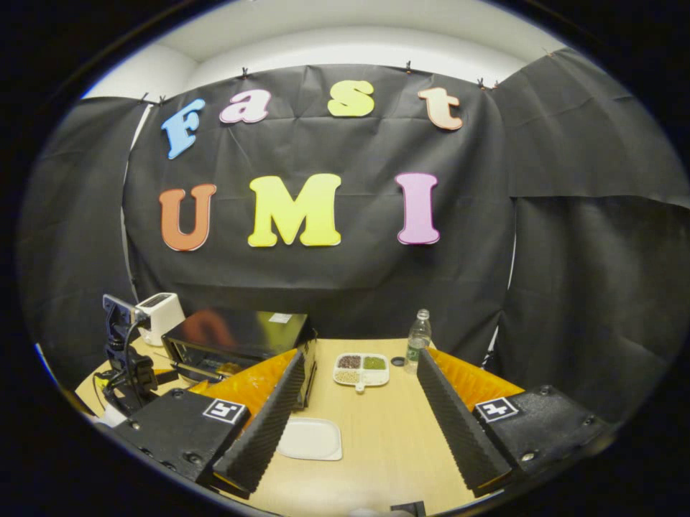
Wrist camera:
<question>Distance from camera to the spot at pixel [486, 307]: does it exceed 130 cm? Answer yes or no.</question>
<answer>no</answer>
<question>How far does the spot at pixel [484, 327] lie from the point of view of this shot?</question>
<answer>approximately 85.7 cm</answer>
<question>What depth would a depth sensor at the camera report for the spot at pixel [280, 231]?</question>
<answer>approximately 83.4 cm</answer>
